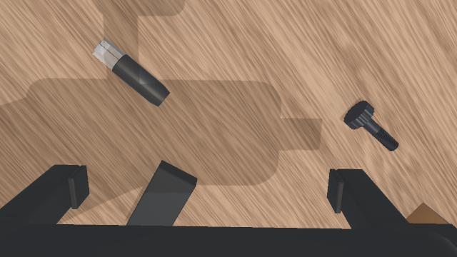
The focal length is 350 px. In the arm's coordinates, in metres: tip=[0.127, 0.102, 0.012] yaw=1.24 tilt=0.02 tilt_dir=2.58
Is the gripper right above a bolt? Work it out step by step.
Bolt: pixel (363, 118)
Where the gripper would land: (215, 130)
Gap right in the image ≈ 0.093 m
Gap up in the image ≈ 0.014 m
Image right, in the arm's axes = (cos(yaw), sin(yaw)) = (cos(1.24), sin(1.24)) = (0.325, 0.946)
Image up, in the arm's axes = (-sin(yaw), cos(yaw)) = (-0.946, 0.325)
Move = gap right × image right + gap up × image up = 0.093 × (0.325, 0.946) + 0.014 × (-0.946, 0.325) = (0.017, 0.093) m
New position = tip + move = (0.127, 0.102) + (0.017, 0.093) = (0.144, 0.195) m
Distance to move = √(0.017² + 0.093²) = 0.095 m
Lined up (within 0.02 m)? 0.095 ≥ 0.02, so no
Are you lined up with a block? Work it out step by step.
Block: pixel (163, 197)
Where the gripper would land: (215, 130)
Gap right in the image ≈ -0.035 m
Gap up in the image ≈ -0.044 m
Image right, in the arm's axes = (cos(yaw), sin(yaw)) = (cos(1.24), sin(1.24)) = (0.325, 0.946)
Image up, in the arm's axes = (-sin(yaw), cos(yaw)) = (-0.946, 0.325)
Move = gap right × image right + gap up × image up = -0.035 × (0.325, 0.946) + (-0.044) × (-0.946, 0.325) = (0.030, -0.047) m
New position = tip + move = (0.127, 0.102) + (0.030, -0.047) = (0.157, 0.055) m
Distance to move = √(0.030² + (-0.047)²) = 0.056 m
Lined up (within 0.02 m)? 0.056 ≥ 0.02, so no
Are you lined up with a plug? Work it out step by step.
Plug: pixel (131, 73)
Where the gripper would land: (215, 130)
Gap right in the image ≈ -0.051 m
Gap up in the image ≈ 0.040 m
Image right, in the arm's axes = (cos(yaw), sin(yaw)) = (cos(1.24), sin(1.24)) = (0.325, 0.946)
Image up, in the arm's axes = (-sin(yaw), cos(yaw)) = (-0.946, 0.325)
Move = gap right × image right + gap up × image up = -0.051 × (0.325, 0.946) + 0.040 × (-0.946, 0.325) = (-0.054, -0.035) m
New position = tip + move = (0.127, 0.102) + (-0.054, -0.035) = (0.073, 0.067) m
Distance to move = √((-0.054)² + (-0.035)²) = 0.064 m
Lined up (within 0.02 m)? 0.064 ≥ 0.02, so no
